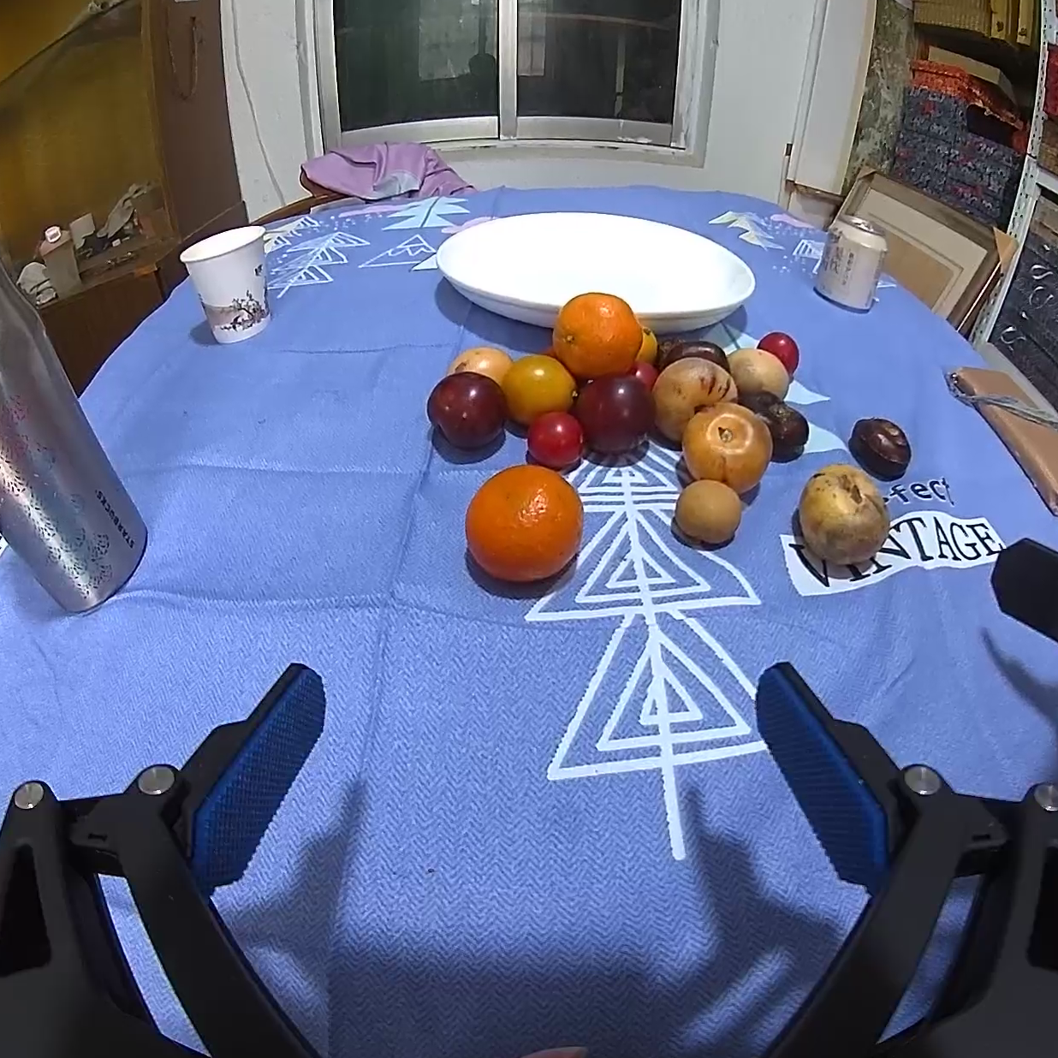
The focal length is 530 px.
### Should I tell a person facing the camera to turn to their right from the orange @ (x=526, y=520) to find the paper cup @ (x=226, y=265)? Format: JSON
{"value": "yes"}

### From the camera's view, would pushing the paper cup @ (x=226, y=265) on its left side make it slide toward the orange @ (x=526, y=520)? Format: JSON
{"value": "yes"}

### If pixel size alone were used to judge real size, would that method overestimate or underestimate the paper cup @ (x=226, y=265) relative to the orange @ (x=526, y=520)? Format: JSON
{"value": "underestimate"}

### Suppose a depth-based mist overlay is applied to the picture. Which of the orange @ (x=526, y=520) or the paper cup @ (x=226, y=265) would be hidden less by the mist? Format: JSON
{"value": "the orange"}

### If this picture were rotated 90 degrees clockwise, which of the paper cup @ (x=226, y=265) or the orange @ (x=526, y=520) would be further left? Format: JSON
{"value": "the orange"}

